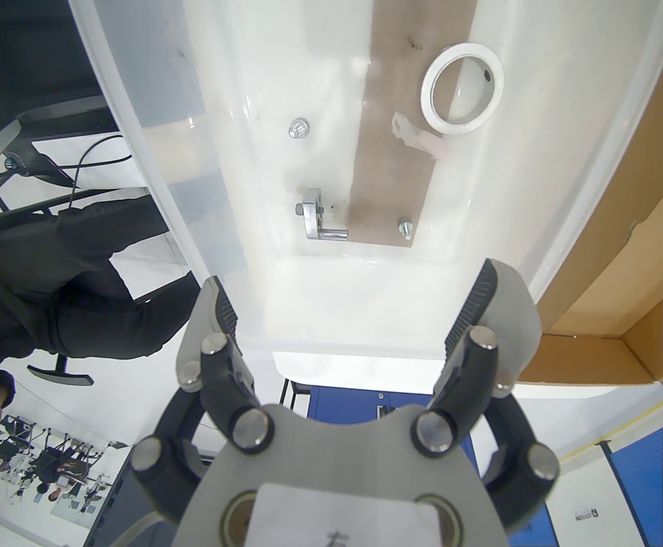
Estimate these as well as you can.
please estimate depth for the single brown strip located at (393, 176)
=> From the lens, the single brown strip located at (393, 176) is about 19.4 cm away.
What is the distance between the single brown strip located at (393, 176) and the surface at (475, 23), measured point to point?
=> The single brown strip located at (393, 176) and the surface at (475, 23) are 9.9 cm apart.
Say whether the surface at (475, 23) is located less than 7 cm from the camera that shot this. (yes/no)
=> No.
